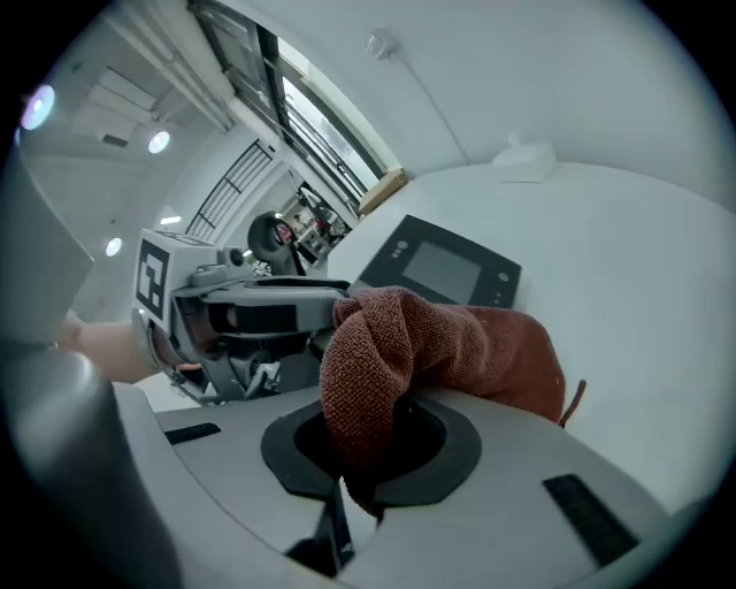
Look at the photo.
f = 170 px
Distance of the rust-red cloth at pixel (432, 344) from the lens? Roughly is fine. Don't use digits.
Eight centimetres.
Measure the rust-red cloth at pixel (432, 344) to the spot at pixel (351, 238), straight line. Roughly is fine. Don't use digits.
Seventy centimetres.
Which is at less depth: the spot at pixel (351, 238) or the spot at pixel (339, 232)?
The spot at pixel (351, 238).
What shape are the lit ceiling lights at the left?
Most of the lit ceiling lights look round.
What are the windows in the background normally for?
Letting in daylight
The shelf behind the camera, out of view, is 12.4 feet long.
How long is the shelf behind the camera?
The shelf behind the camera is 12.4 feet long.
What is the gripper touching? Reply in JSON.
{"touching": "reddish-brown cloth"}
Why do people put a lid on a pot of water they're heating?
To make it boil faster
